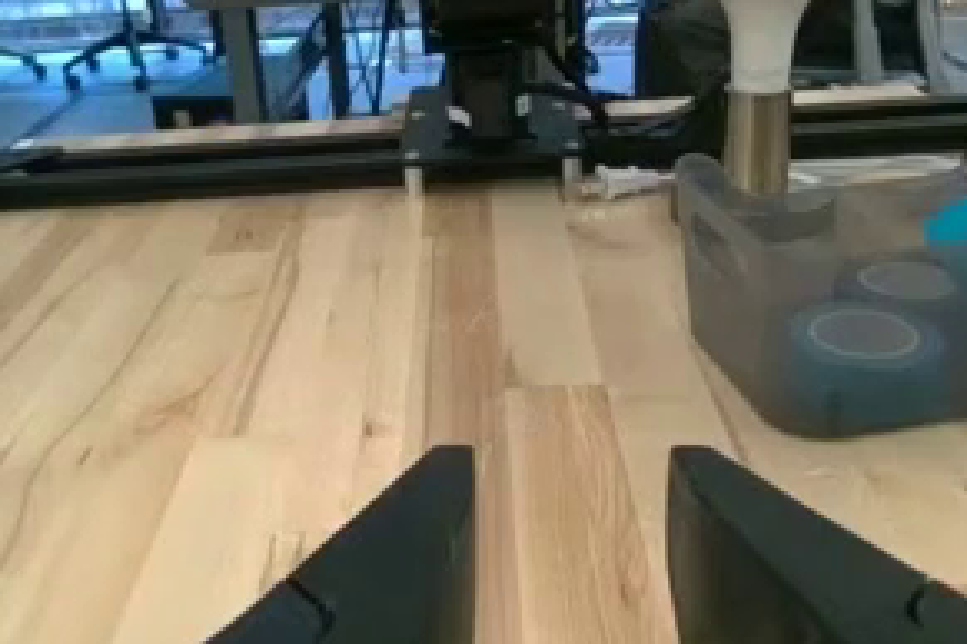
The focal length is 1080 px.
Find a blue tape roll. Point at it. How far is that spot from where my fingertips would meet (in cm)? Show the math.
Where the fingertips would meet: pixel (578, 490), depth ≈ 11.0 cm
Blue tape roll: pixel (865, 386), depth ≈ 41.7 cm
Forward = object depth - fingertip depth = 41.7 - 11.0 = 30.7 cm
Right of the fingertips ≈ 14.0 cm
Down from the fingertips ≈ 1.4 cm
Straight-line distance = √(forward² + right² + down²) = √(30.7² + 14.0² + 1.4²) = 33.8 cm
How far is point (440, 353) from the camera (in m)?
0.512
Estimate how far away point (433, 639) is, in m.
0.071
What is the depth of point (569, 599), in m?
0.349
